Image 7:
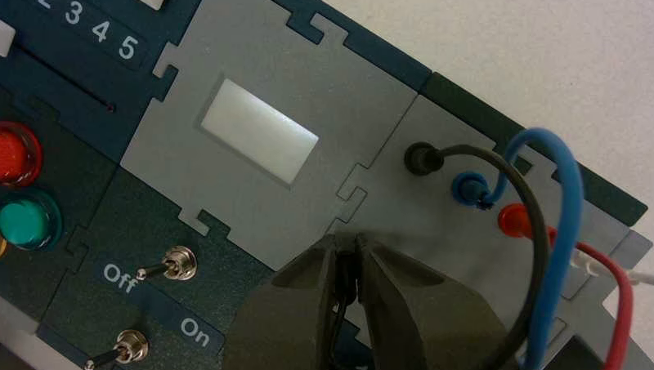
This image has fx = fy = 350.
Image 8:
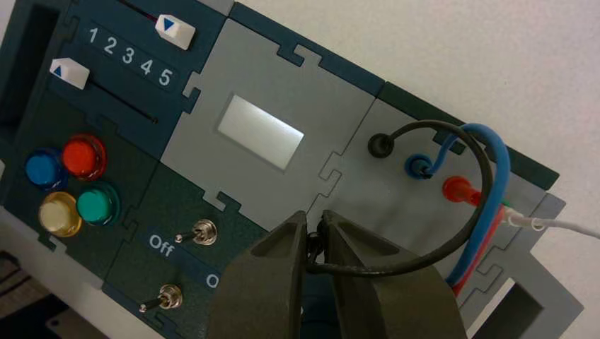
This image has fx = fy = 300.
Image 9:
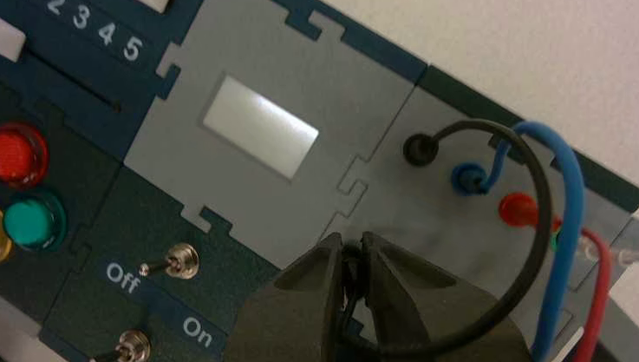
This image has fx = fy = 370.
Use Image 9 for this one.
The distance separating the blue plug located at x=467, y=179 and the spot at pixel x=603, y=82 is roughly 14.1 centimetres.
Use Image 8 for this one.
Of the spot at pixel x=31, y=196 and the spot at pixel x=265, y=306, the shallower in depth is the spot at pixel x=265, y=306.
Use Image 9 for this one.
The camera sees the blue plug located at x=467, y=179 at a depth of 14.6 centimetres.
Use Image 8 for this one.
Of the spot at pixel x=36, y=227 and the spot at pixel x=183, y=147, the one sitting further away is the spot at pixel x=36, y=227.
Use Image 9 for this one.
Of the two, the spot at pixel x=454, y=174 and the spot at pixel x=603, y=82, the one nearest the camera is the spot at pixel x=454, y=174.
